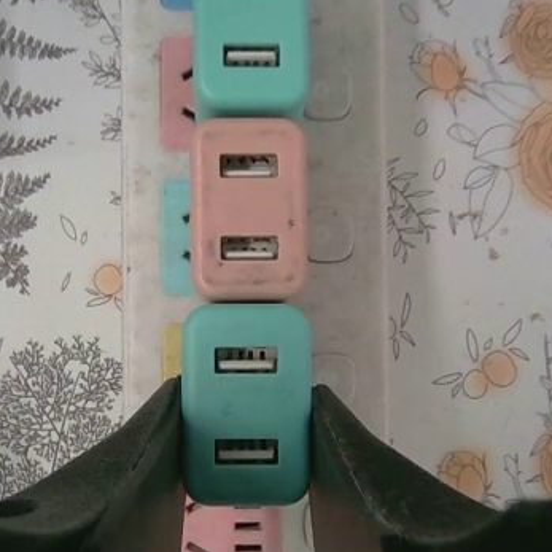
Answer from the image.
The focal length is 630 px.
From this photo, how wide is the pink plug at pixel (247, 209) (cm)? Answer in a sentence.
The estimated width of the pink plug at pixel (247, 209) is 2.4 cm.
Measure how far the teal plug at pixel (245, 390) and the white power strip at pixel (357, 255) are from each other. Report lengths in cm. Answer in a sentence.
The direct distance between the teal plug at pixel (245, 390) and the white power strip works out to 7.1 cm.
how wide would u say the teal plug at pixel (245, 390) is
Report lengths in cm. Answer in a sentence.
The teal plug at pixel (245, 390) has a width of 2.6 cm.
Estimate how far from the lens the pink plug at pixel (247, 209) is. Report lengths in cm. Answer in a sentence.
The pink plug at pixel (247, 209) is at a depth of 13.3 cm.
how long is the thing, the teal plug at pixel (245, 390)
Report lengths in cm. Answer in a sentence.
The physical length of the teal plug at pixel (245, 390) comes to roughly 4.1 cm.
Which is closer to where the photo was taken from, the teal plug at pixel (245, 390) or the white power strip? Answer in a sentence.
Looking at the teal plug at pixel (245, 390) and the white power strip, what sits nearer the lens is the teal plug.
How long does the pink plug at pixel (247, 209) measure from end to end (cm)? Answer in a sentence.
Along its longest axis, the pink plug at pixel (247, 209) measures 3.9 cm.
